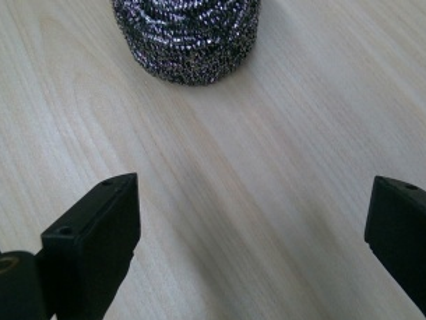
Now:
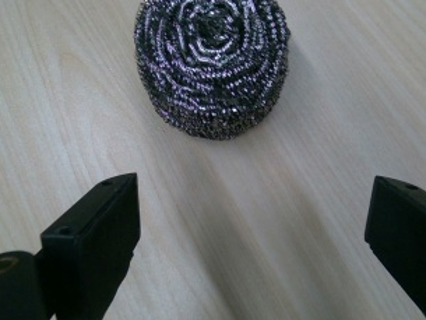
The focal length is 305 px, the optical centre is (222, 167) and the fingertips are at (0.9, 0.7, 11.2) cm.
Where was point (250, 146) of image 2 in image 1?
[231, 92]
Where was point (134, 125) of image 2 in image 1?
[116, 81]
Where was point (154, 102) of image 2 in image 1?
[130, 44]
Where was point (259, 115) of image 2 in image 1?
[235, 51]
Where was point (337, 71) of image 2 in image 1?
[311, 15]
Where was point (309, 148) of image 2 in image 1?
[290, 91]
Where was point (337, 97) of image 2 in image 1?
[313, 39]
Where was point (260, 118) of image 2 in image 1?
[237, 57]
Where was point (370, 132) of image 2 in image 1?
[350, 72]
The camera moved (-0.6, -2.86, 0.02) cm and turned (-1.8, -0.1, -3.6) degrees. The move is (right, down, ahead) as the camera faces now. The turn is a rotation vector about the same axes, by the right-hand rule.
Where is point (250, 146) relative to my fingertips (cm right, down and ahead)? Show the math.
Same point in image 1: (231, 92)
Lens distortion: small
Corrected for the turn = (231, 92) rotated by (1.8, 0.1, 3.6) degrees = (237, 82)
Parallax in y = 82 - 146 = -64 px
Pixels from centre = 82 - 167 = -85 px
Depth = (focal length * move down - pixels from centre * move ahead) / parallax = (305 * (-2.86) - (-85) * 0.02) / (-64) = (-872.3 - (-1.7)) / (-64) = -870.6 / (-64) = 13.6 cm
Right of the camera = (x - centre x) * depth / focal length = (250 - 222) * 13.6 / 305 = 1.2 cm
Down from the camera = (y - centre y) * depth / focal length = (146 - 167) * 13.6 / 305 = -0.9 cm
From the fingertips = (right, down, depth) - fingertips = (1.2, -0.9, 13.6) - (0.9, 0.7, 11.2) = (0.3, -1.6, 2.4) cm
Would closing now pinch that exact spot? no
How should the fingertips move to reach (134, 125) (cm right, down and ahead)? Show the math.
Same point in image 1: (116, 81)
Lens distortion: small
Corrected for the turn = (116, 81) rotated by (1.8, 0.1, 3.6) degrees = (122, 64)
Parallax in y = 64 - 125 = -61 px
Pixels from centre = 64 - 167 = -103 px
Depth = (focal length * move down - pixels from centre * move ahead) / parallax = (305 * (-2.86) - (-103) * 0.02) / (-61) = (-872.3 - (-2.06)) / (-61) = -870.24 / (-61) = 14.3 cm
Right of the camera = (x - centre x) * depth / focal length = (134 - 222) * 14.3 / 305 = -4.1 cm
Down from the camera = (y - centre y) * depth / focal length = (125 - 167) * 14.3 / 305 = -2.0 cm
From the fingertips = (right, down, depth) - fingertips = (-4.1, -2.0, 14.3) - (0.9, 0.7, 11.2) = (-5.0, -2.7, 3.1) cm
Would closing now pinch that exact spot? no
